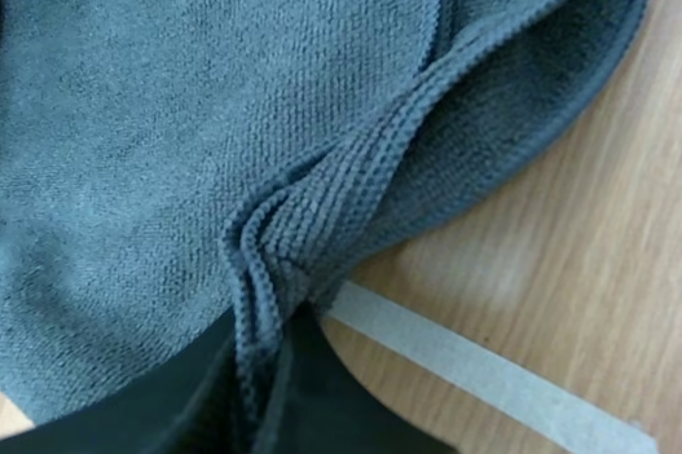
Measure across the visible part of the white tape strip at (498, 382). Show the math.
Real size ≈ 1.2 cm
Endpoints: (487, 402), (511, 362)
Size in the image = √((511 − 487)² + (402 − 362)²) = 47 px
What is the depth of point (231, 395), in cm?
8.5
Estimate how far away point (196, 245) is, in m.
0.144
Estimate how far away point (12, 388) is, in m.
0.168
